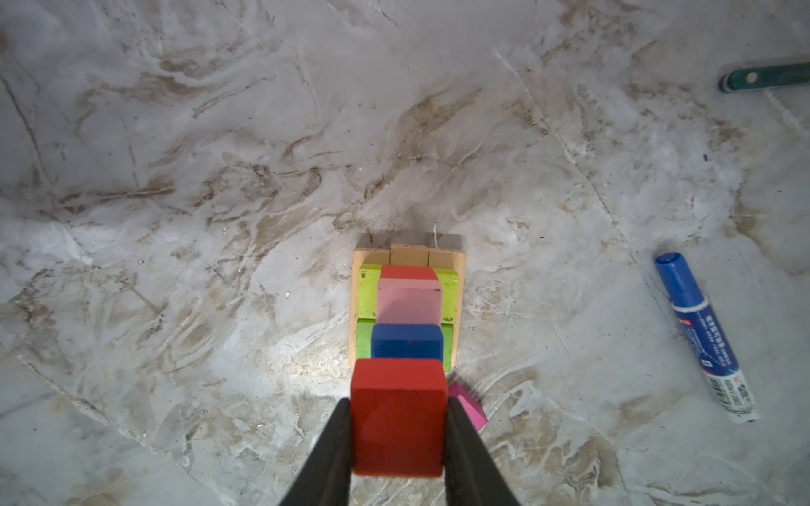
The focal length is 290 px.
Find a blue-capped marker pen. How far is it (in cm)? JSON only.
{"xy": [690, 304], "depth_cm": 18.9}
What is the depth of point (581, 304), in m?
0.205
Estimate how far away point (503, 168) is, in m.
0.191
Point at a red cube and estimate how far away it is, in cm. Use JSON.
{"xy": [398, 387], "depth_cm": 8.6}
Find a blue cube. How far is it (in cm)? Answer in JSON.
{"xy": [398, 341], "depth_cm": 11.5}
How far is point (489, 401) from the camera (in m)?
0.215
